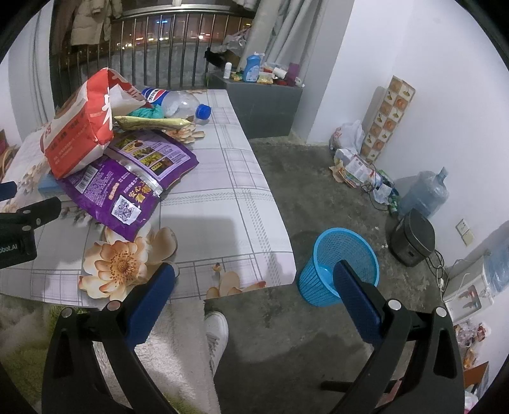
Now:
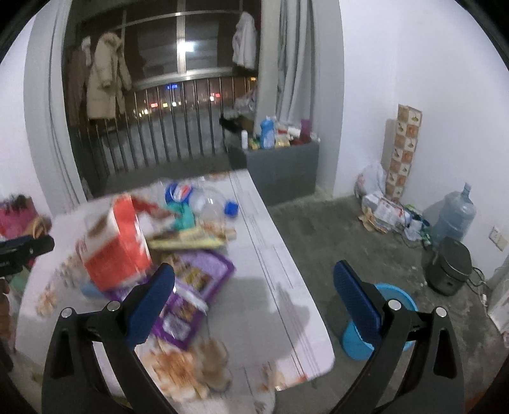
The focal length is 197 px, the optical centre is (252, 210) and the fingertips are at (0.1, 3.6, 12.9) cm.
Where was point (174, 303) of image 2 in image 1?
[127, 183]
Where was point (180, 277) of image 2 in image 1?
[139, 157]
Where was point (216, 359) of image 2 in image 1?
[163, 252]
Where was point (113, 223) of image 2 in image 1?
[84, 94]
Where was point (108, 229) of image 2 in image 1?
[77, 101]
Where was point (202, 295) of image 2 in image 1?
[159, 177]
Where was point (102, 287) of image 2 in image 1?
[59, 175]
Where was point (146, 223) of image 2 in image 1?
[116, 95]
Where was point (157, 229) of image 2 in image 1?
[126, 105]
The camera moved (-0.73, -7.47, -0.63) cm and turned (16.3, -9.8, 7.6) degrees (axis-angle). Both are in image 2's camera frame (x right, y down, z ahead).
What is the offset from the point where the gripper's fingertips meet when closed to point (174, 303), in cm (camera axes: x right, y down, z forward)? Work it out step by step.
In image 1: (127, 183)
Lens distortion: too large to triangulate
Estimated depth ≈ 21.7 cm
Right of the camera ≈ -10.0 cm
Down from the camera ≈ 11.9 cm
Offset = (right, down, depth) - fingertips = (-10.0, 11.9, 21.7) - (0.1, 3.6, 12.9) = (-10.1, 8.3, 8.8) cm
Between the fingers? no
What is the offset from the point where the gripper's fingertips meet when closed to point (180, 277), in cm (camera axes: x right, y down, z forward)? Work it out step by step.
In image 1: (139, 157)
Lens distortion: too large to triangulate
Estimated depth ≈ 24.4 cm
Right of the camera ≈ -9.8 cm
Down from the camera ≈ 9.1 cm
Offset = (right, down, depth) - fingertips = (-9.8, 9.1, 24.4) - (0.1, 3.6, 12.9) = (-9.9, 5.5, 11.5) cm
Between the fingers? no
